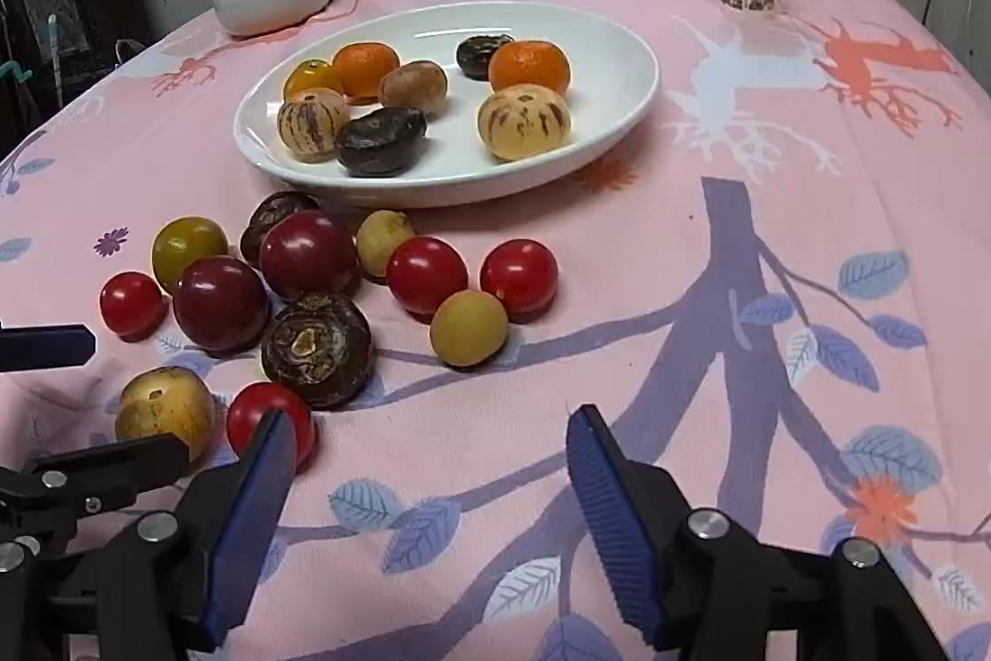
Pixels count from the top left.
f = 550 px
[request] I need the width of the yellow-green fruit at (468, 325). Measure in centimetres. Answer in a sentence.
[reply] The yellow-green fruit at (468, 325) measures 2.9 cm across.
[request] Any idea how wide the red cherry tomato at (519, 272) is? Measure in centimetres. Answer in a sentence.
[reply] The estimated width of the red cherry tomato at (519, 272) is 2.9 cm.
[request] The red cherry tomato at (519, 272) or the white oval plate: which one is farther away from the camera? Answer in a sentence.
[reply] Ranking the red cherry tomato at (519, 272) and the white oval plate by depth, the farther comes out as the white oval plate.
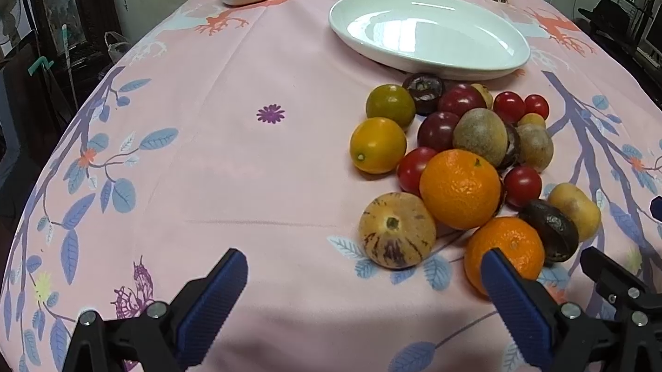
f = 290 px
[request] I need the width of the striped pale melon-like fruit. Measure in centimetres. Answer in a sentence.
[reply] The striped pale melon-like fruit measures 4.1 cm across.
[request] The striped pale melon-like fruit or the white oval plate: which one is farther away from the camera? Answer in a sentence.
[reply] Ranking the striped pale melon-like fruit and the white oval plate by depth, the farther comes out as the white oval plate.
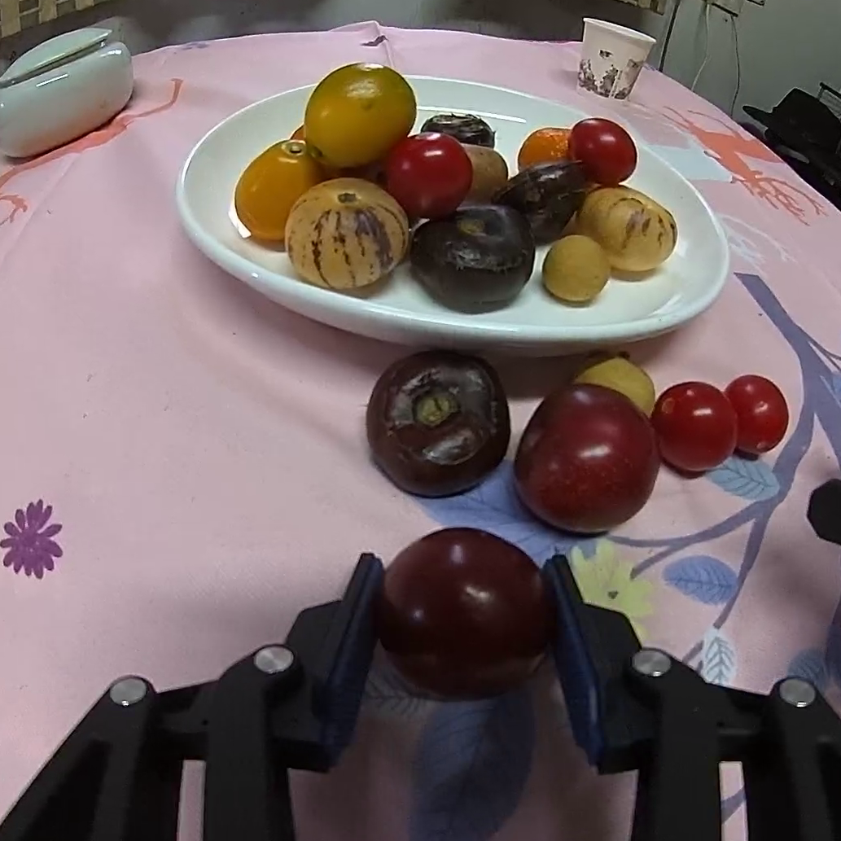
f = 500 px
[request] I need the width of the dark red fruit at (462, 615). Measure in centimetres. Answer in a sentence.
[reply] The dark red fruit at (462, 615) measures 3.7 cm across.
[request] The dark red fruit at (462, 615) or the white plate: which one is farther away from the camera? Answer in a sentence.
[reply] Ranking the dark red fruit at (462, 615) and the white plate by depth, the farther comes out as the white plate.
